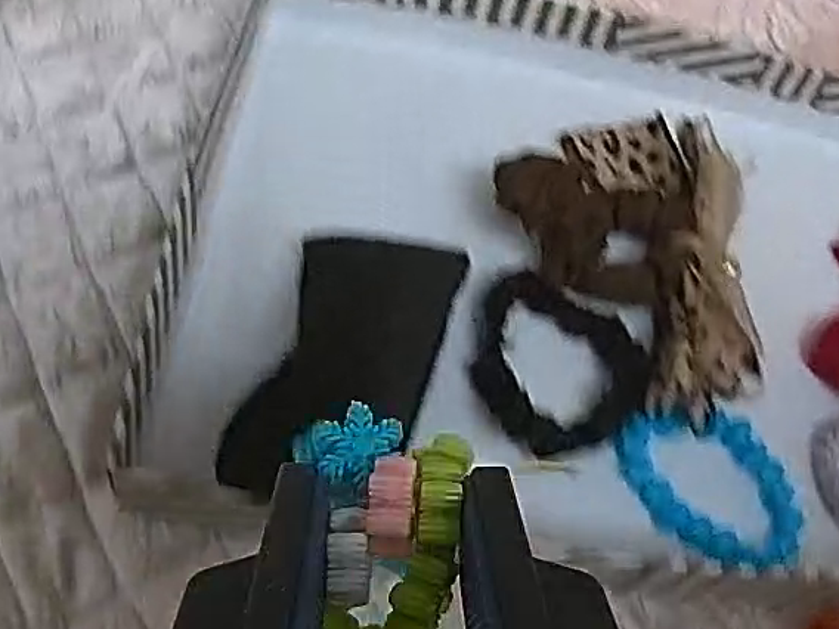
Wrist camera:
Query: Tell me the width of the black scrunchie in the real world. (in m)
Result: 0.063
